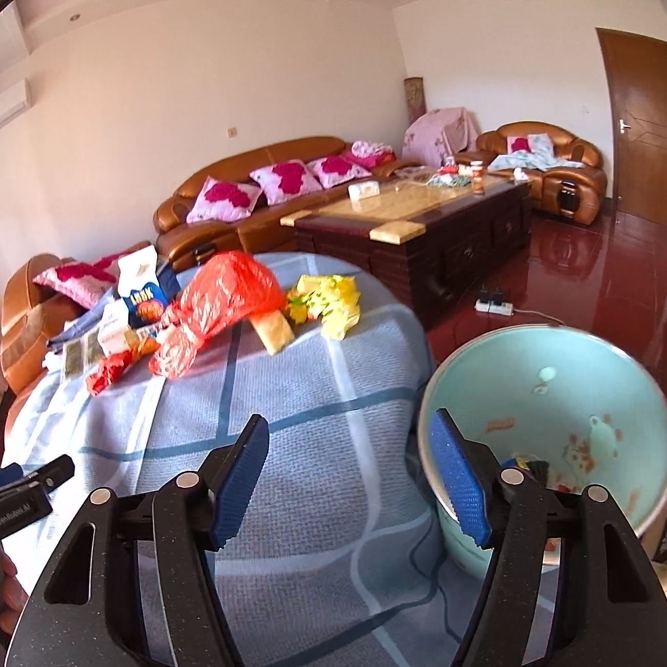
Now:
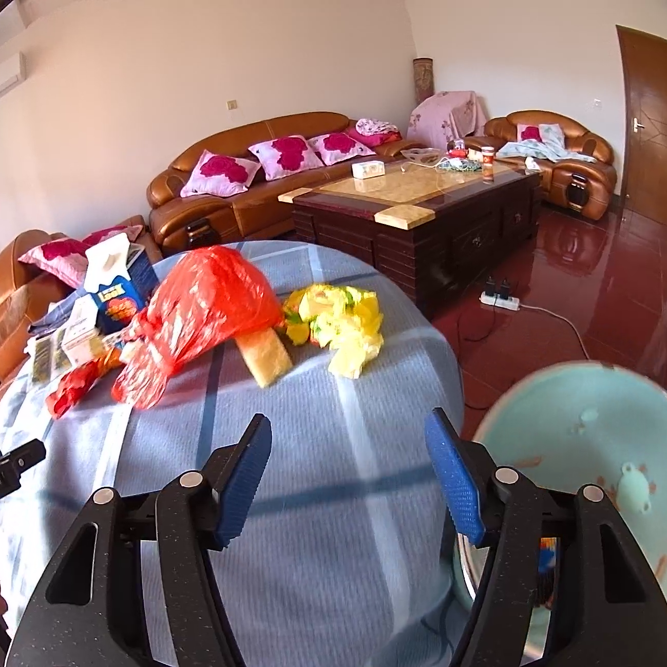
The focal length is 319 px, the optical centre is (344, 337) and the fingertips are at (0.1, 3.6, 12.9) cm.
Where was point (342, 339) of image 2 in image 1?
[329, 309]
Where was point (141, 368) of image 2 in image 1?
[174, 345]
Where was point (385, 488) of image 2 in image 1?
[360, 404]
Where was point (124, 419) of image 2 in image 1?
[157, 388]
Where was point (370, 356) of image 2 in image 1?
[352, 322]
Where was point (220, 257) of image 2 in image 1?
[238, 259]
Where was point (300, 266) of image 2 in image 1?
[300, 270]
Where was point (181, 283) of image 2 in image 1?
[209, 278]
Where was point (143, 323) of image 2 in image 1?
[176, 312]
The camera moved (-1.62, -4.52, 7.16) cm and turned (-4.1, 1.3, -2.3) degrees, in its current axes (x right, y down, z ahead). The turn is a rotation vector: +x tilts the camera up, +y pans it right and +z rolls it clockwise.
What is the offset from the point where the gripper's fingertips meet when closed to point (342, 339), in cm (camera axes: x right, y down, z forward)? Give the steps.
In image 1: (329, 309)
Lens distortion: small
With the camera's turn undone = (329, 309) rotated by (4.1, -1.3, 2.3) degrees = (323, 285)
Parallax in y = 285 - 339 = -54 px
Pixels from centre = 285 - 337 = -52 px
Depth = (focal length × move down - pixels from centre × move ahead) / parallax = (319 × (-4.52) - (-52) × 7.16) / (-54) = (-1441.88 - (-372.32)) / (-54) = -1069.56 / (-54) = 19.8 cm
Right of the camera = (x - centre x) × depth / focal length = (342 - 344) × 19.8 / 319 = -0.1 cm
Down from the camera = (y - centre y) × depth / focal length = (339 - 337) × 19.8 / 319 = 0.1 cm
From the fingertips = (right, down, depth) - fingertips = (-0.1, 0.1, 19.8) - (0.1, 3.6, 12.9) = (-0.2, -3.5, 6.9) cm
Between the fingers? no
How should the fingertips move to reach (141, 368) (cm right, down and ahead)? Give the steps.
In image 1: (174, 345)
Lens distortion: too large to triangulate
Depth by eye ≈ 21.8 cm
Right of the camera ≈ -16.4 cm
Down from the camera ≈ 2.6 cm
From the fingertips = (right, down, depth) - fingertips = (-16.4, 2.6, 21.8) - (0.1, 3.6, 12.9) = (-16.5, -1.0, 8.9) cm
Between the fingers? no
